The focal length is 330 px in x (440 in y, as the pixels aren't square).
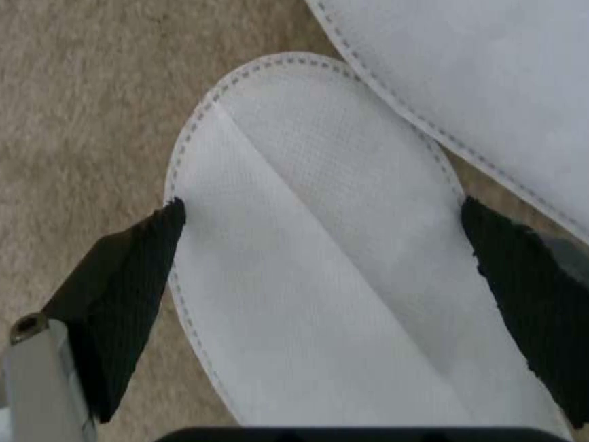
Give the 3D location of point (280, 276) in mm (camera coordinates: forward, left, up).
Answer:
(131, 5, -16)

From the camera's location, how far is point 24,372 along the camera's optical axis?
0.211 feet

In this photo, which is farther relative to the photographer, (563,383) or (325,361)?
(325,361)

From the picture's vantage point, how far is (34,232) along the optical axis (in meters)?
0.141

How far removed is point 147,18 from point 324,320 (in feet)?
0.353

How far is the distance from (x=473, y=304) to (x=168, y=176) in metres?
0.122

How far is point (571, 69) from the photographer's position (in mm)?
100

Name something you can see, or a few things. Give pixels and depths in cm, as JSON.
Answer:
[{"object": "white slipper", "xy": [320, 266], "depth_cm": 12.9}]

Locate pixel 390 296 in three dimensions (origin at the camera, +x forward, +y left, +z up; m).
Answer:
(0.129, -0.037, -0.022)

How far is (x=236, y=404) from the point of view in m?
0.144

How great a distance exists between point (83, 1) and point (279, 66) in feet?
0.246

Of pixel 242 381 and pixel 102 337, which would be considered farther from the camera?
pixel 242 381

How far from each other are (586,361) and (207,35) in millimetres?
129

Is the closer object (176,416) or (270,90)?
(270,90)

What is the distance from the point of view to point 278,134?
120mm

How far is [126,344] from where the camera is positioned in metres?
0.087

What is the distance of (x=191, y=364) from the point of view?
0.146m

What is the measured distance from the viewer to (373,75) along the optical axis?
0.109m
